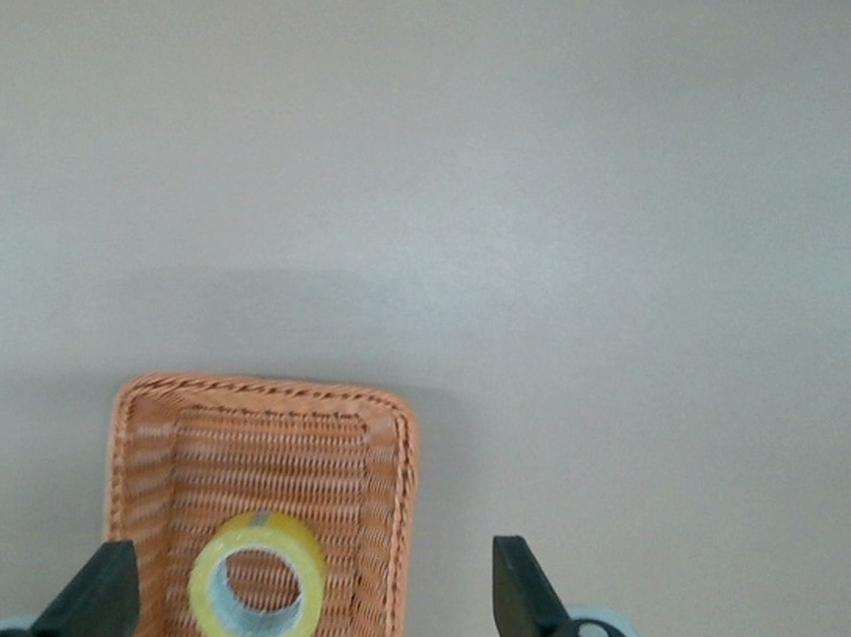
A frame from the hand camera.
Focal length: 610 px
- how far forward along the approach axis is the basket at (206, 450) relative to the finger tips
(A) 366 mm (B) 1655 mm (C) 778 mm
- (A)
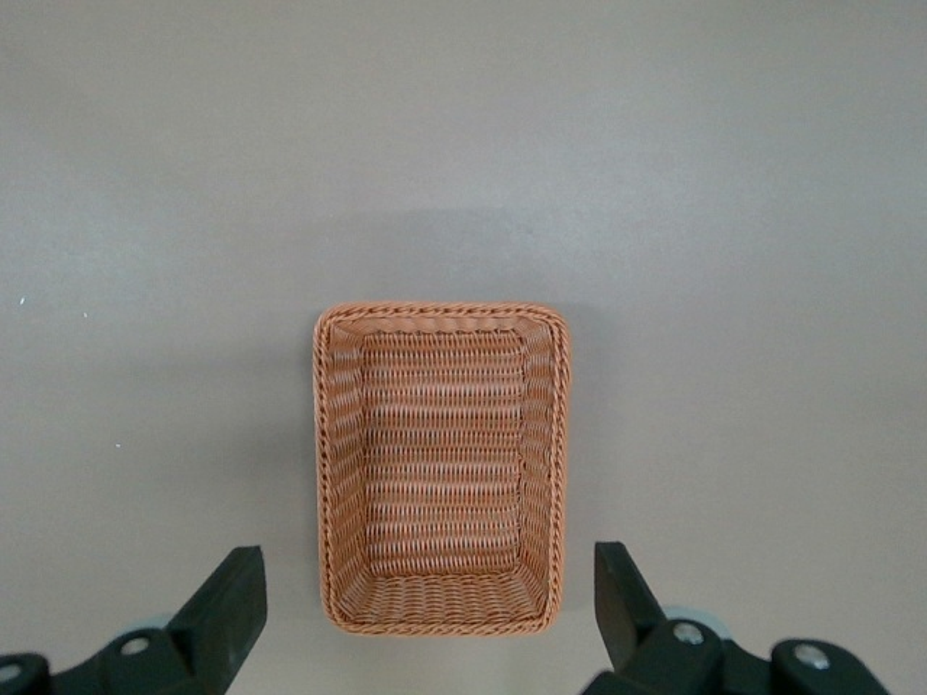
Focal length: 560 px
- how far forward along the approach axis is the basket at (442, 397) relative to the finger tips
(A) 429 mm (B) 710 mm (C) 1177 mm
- (A)
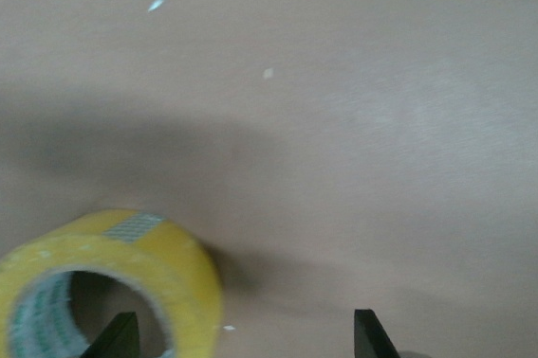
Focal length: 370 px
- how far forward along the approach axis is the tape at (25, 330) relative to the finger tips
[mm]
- 12 mm.
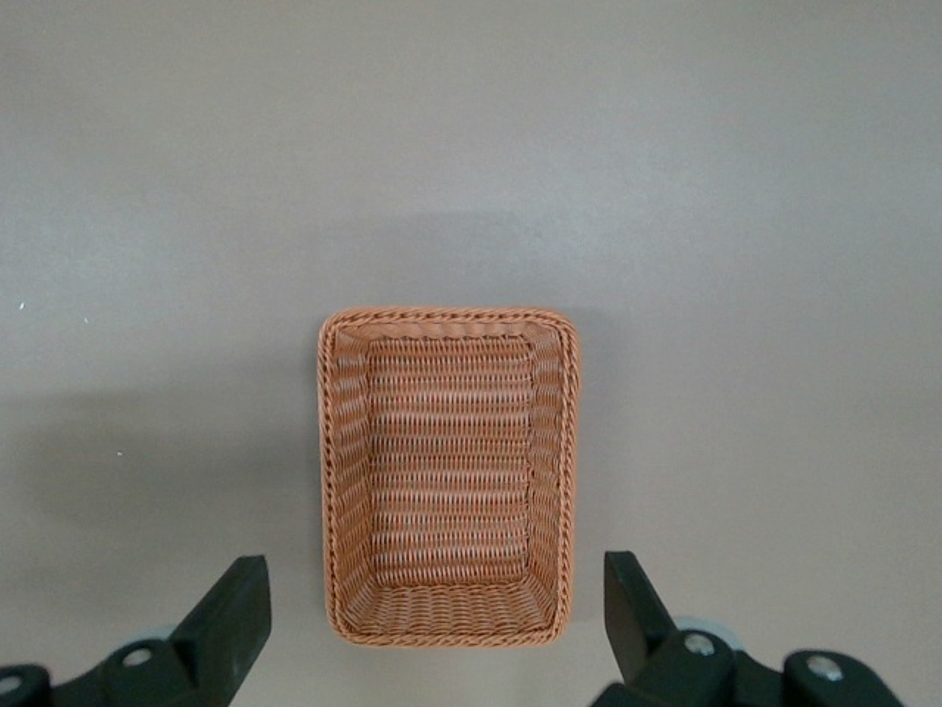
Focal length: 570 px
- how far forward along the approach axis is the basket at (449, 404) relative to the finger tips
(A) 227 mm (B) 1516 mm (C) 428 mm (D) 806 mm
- (C)
